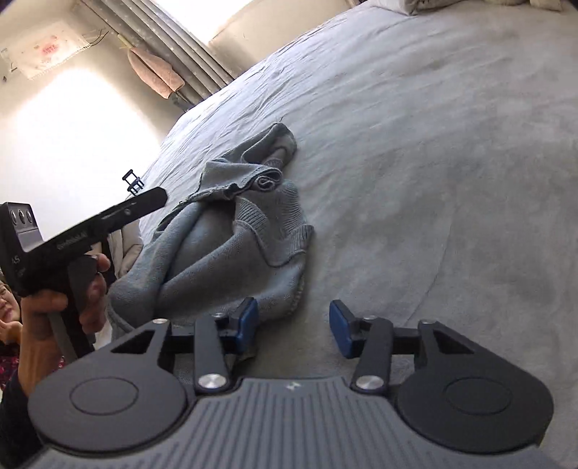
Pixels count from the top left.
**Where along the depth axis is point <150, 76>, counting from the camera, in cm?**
196.8 cm

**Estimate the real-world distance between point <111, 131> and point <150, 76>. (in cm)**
69.0 cm

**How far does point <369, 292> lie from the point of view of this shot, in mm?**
158 mm

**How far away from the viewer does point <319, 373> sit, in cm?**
13.7 cm

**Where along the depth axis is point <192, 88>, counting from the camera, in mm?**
2308 mm

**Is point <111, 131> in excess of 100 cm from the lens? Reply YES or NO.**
YES

